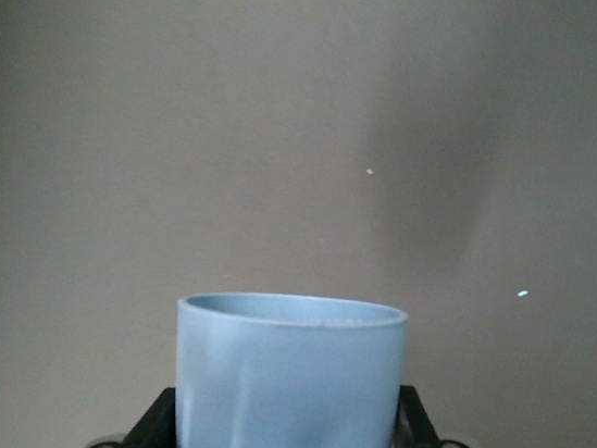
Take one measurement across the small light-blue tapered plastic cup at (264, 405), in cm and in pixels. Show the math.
True span ≈ 6.8 cm
Edges: (176, 405), (396, 405)
Span in the image = 396 - 176 = 220 px
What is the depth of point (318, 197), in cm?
33.2
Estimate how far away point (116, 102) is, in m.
0.326
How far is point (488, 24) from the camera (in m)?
0.301
